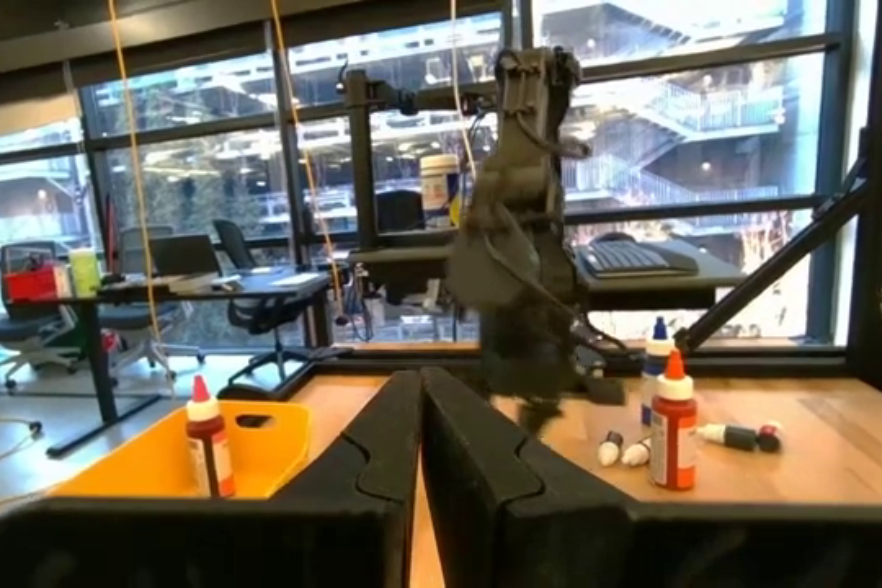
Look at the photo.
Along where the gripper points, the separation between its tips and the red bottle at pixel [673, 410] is twenty-eight centimetres.
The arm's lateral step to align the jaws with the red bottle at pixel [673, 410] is twenty-four centimetres right.
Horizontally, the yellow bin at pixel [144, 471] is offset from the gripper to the left.
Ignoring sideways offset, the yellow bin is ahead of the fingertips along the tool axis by twenty-eight centimetres.
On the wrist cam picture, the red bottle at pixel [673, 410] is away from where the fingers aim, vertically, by eighteen centimetres down.
